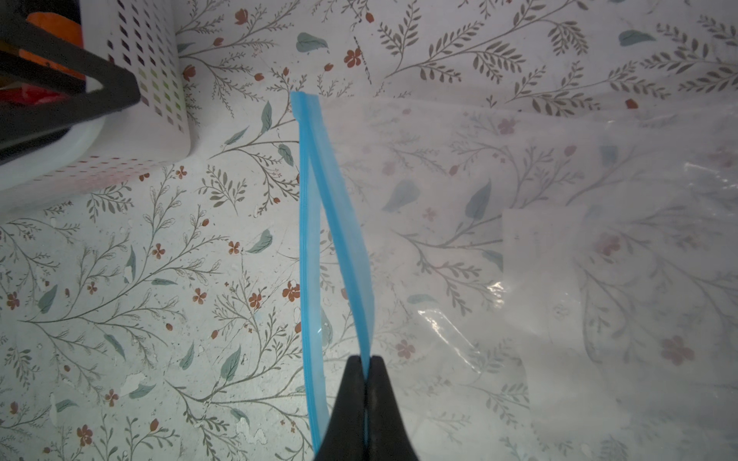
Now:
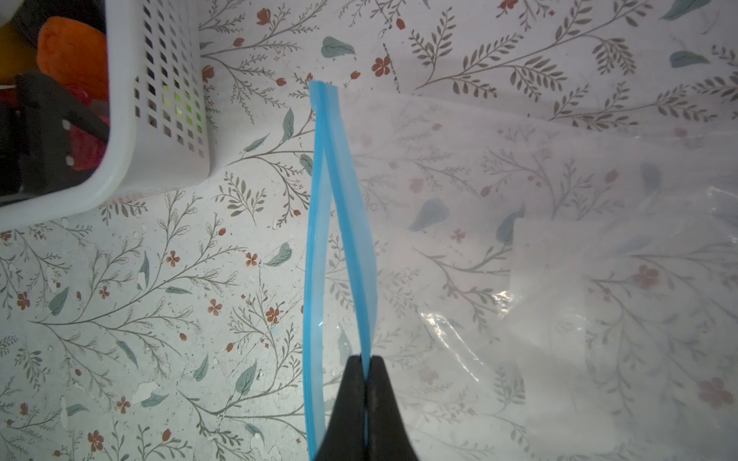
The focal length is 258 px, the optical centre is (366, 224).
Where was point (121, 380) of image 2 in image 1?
[109, 373]
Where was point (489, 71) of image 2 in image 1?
[453, 57]
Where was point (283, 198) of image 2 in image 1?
[262, 186]
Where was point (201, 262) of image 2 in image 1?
[185, 253]
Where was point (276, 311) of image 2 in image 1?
[258, 296]
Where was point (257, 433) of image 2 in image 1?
[243, 418]
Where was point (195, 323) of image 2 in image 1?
[181, 313]
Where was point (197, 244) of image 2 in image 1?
[181, 236]
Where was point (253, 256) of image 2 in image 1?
[235, 244]
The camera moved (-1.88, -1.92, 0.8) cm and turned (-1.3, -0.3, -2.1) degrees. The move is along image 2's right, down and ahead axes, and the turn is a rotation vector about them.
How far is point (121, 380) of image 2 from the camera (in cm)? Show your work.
Match in image 1: (109, 373)
Lens distortion: small, but non-square pixels can throw off triangulation
Depth: about 24.8 cm
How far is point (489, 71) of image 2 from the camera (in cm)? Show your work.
Match in image 1: (453, 57)
Lens distortion: small, but non-square pixels can throw off triangulation
Depth: about 20.2 cm
